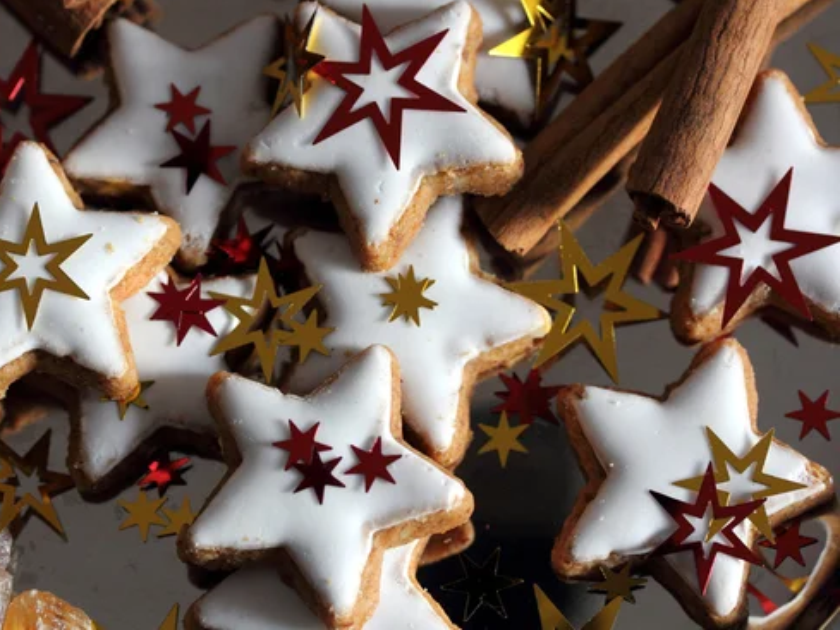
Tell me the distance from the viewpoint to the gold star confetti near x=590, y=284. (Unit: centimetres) About 36.0 centimeters
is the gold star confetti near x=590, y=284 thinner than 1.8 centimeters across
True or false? False
